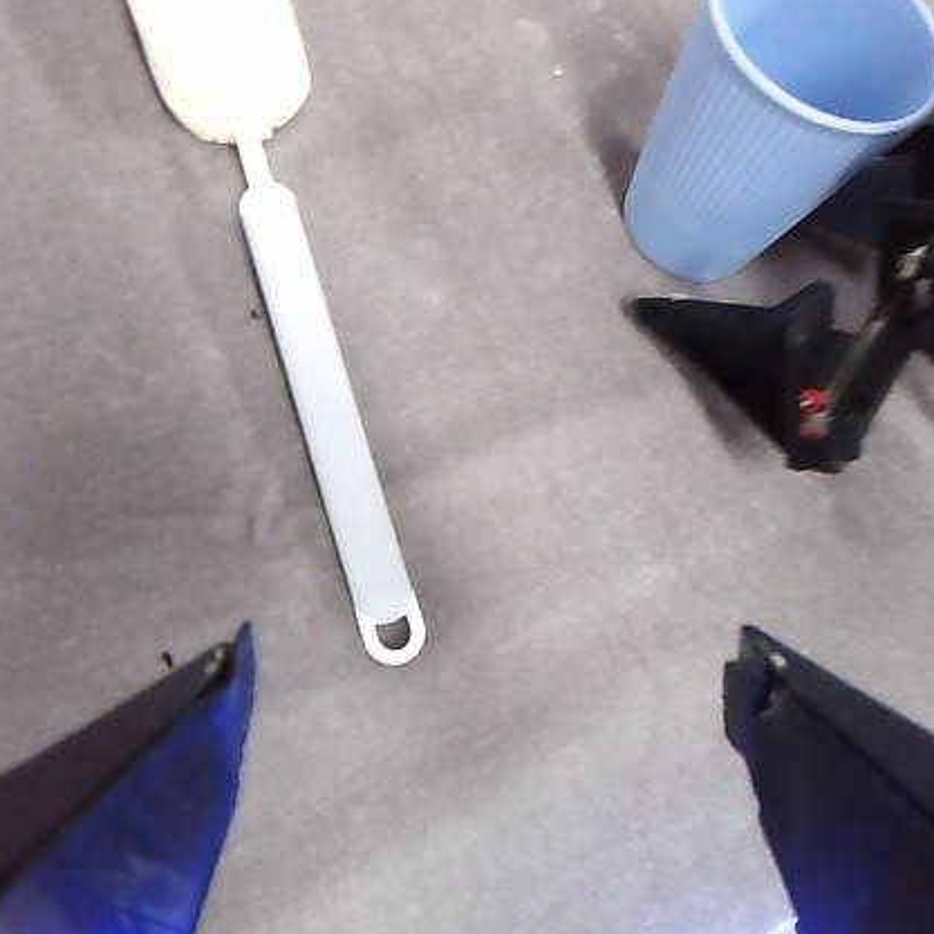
What distance along the pointing axis separates the jaws from the handle @ (x=384, y=603)? Tell me briefly.
Roughly 163 millimetres.
Say how the jaws should travel, in their own frame, to arrive at the cup @ (x=814, y=54). Tell me briefly.
112 millimetres right, 79 millimetres up and 269 millimetres forward, relative to the hand.
sideways offset the handle @ (x=384, y=603) vs gripper
Tell me briefly.
Probably 34 millimetres left.
